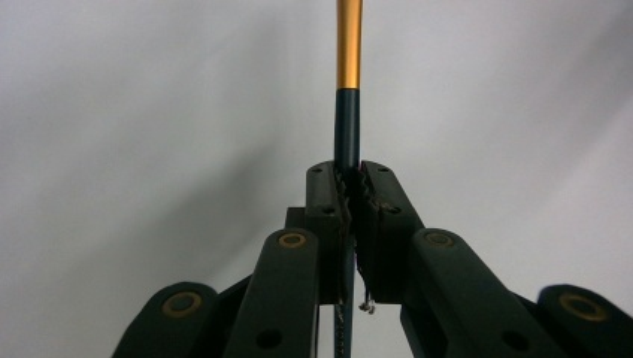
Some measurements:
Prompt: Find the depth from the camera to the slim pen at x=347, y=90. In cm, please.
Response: approx. 8.6 cm

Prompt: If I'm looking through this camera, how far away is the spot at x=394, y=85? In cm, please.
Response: approx. 15.9 cm

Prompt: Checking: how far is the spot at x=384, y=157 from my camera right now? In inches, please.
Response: approx. 6.1 in

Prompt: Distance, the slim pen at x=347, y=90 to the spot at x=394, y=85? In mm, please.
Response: approx. 81 mm

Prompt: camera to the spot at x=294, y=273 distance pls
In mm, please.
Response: approx. 59 mm

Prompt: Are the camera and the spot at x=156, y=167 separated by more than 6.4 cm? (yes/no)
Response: yes

